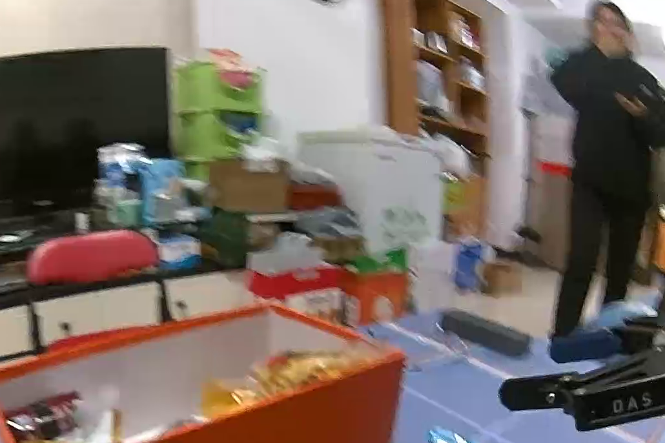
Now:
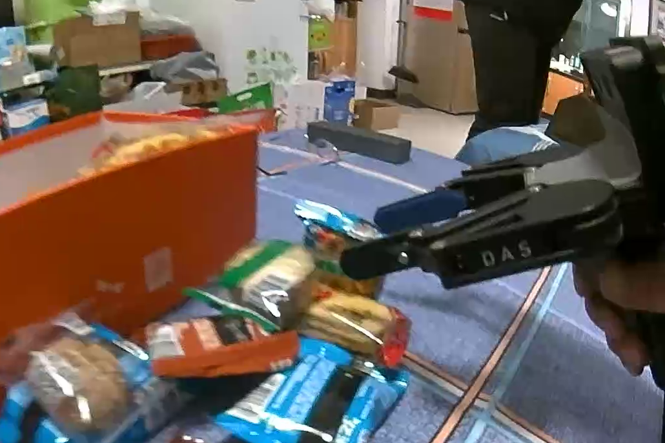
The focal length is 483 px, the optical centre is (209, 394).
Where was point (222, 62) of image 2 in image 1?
[362, 220]
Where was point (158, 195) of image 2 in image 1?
[321, 415]
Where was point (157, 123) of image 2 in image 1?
[315, 328]
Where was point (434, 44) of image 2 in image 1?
[556, 201]
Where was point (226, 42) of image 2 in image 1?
[367, 200]
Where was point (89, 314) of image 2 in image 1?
out of view
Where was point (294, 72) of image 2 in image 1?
[427, 233]
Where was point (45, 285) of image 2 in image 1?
out of view
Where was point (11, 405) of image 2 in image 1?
out of view
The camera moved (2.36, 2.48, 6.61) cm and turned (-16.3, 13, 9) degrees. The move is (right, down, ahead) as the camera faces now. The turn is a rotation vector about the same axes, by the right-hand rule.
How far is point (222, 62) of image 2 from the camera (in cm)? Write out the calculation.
Same point in image 1: (362, 220)
Lens distortion: too large to triangulate
Depth by eye: about 158.9 cm
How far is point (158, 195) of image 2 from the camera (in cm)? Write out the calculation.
Same point in image 1: (321, 415)
Lens distortion: too large to triangulate
Depth by eye: about 23.9 cm
